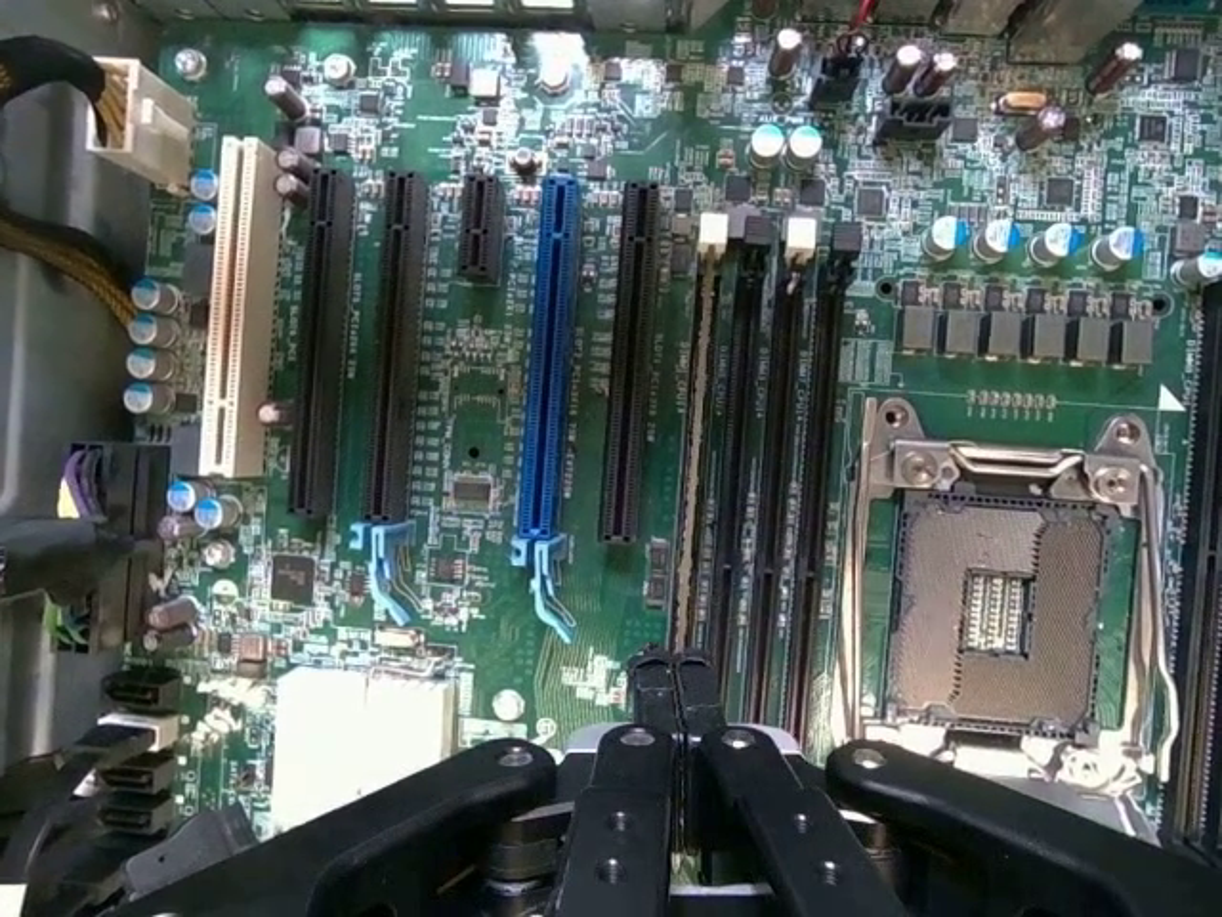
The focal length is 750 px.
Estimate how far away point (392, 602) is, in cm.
18.4
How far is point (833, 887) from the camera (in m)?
0.073
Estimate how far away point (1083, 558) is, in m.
0.184
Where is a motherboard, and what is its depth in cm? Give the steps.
Location: (760, 339)
Edge pixels: (140, 425), (1192, 410)
Size in pixels = sqrt((1192 - 140)**2 + (425 - 410)**2) = 1052 px
True size ~ 27.2 cm
Depth = focal length * true size / size in pixels = 750 * 27.2 / 1052 = 19.4 cm
